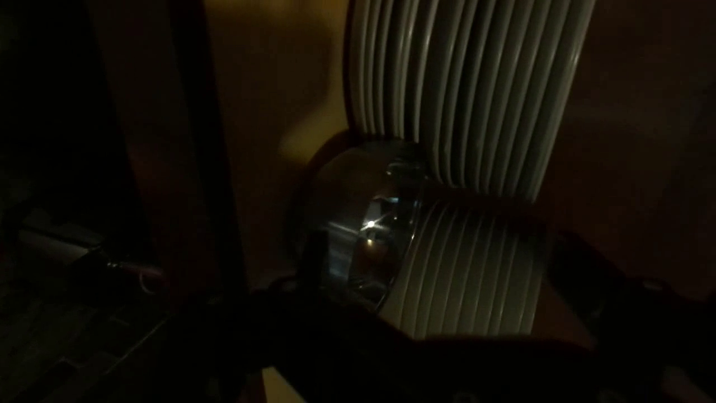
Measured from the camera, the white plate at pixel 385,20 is 236 mm away.
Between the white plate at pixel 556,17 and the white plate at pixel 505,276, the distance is 197 mm.
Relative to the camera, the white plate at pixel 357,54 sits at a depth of 253 mm.
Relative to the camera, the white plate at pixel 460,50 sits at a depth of 226 mm.
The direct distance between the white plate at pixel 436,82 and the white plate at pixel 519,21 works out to 52 mm.
